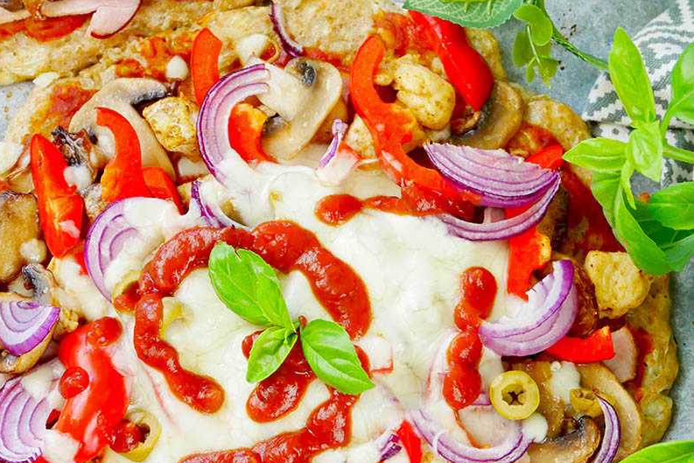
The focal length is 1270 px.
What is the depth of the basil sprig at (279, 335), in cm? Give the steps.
Endpoints: (211, 250), (372, 387)
Real size ≈ 7.8 cm
Size in pixels = √((372 − 211)² + (387 − 250)²) = 211 px
Depth = focal length × real size / size in pixels = 1270 × 7.8 / 211 = 46.9 cm
